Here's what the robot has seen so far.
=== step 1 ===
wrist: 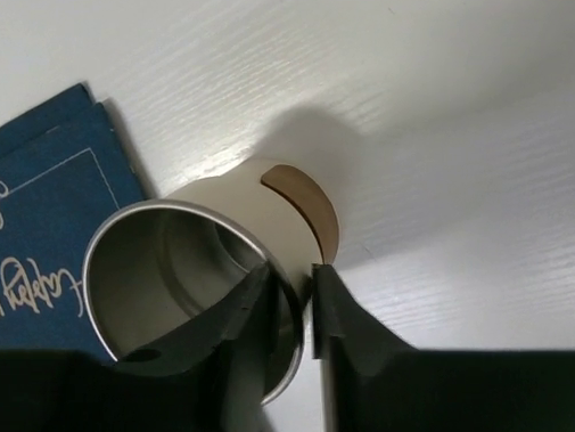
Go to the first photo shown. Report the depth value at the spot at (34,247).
The camera is 272 millimeters from the spot at (34,247).

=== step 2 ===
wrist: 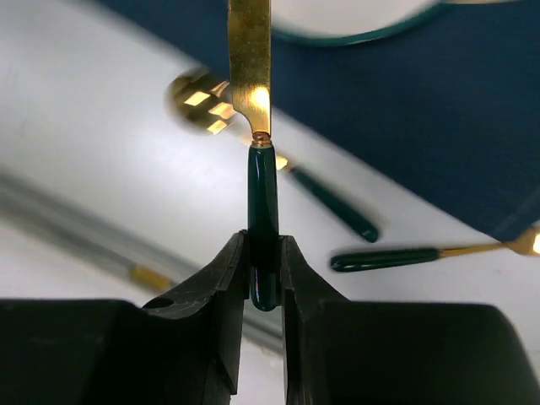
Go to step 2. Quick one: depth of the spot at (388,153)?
230 millimeters or so.

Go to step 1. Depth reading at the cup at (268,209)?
Close to 148 millimeters.

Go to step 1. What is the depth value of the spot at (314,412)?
It's 251 millimeters away.

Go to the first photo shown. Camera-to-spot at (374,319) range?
About 95 millimeters.

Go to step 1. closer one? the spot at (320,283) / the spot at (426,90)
That would be the spot at (320,283).

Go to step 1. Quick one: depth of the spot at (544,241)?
Maybe 181 millimeters.

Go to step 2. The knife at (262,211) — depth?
It's roughly 133 millimeters from the lens.

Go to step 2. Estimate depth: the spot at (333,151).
Depth: 240 millimeters.

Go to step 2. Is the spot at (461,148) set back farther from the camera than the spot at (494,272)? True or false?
false

